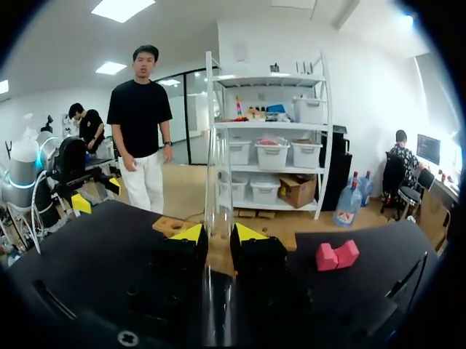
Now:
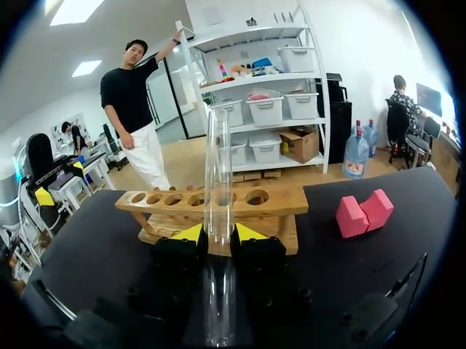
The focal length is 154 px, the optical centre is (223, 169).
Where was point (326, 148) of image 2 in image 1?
[321, 196]
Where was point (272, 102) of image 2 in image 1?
[279, 149]
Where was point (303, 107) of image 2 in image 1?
[306, 157]
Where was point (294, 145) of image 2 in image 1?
[291, 191]
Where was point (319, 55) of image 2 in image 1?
[330, 108]
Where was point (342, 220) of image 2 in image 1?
[318, 258]
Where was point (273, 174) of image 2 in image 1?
[267, 214]
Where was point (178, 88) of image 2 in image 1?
[191, 112]
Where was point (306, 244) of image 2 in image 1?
[292, 272]
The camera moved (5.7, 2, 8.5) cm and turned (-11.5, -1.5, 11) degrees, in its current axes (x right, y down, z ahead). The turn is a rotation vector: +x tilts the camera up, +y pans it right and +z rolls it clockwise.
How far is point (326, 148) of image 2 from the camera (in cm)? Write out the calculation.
Match in image 1: (321, 196)
Lens distortion: too large to triangulate
Estimated depth ≈ 124.0 cm
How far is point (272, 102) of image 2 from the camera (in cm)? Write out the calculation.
Match in image 1: (279, 149)
Lens distortion: too large to triangulate
Estimated depth ≈ 104.8 cm
